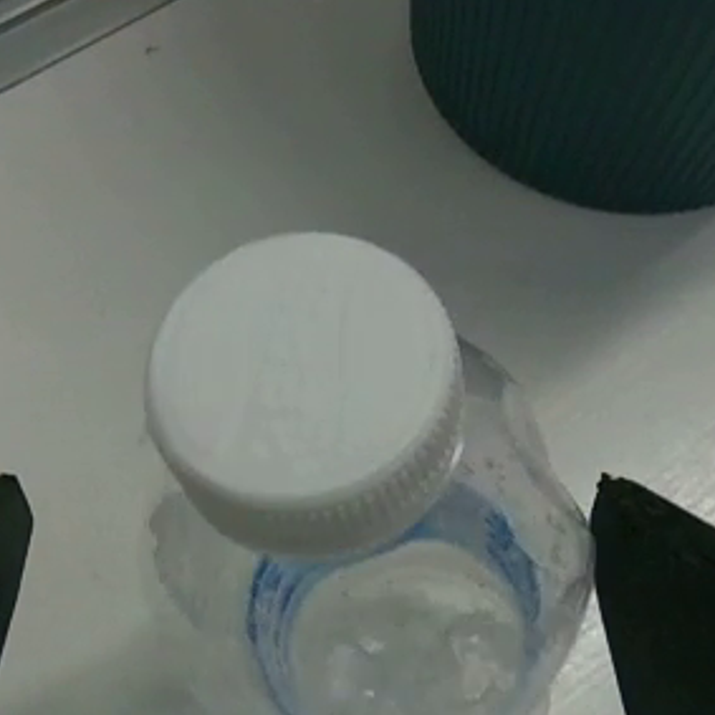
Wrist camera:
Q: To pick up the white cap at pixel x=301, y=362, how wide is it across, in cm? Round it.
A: ~3 centimetres
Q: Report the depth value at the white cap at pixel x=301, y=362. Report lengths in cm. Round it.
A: ~11 centimetres
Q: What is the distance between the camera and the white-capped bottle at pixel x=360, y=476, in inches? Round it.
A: ~4 inches
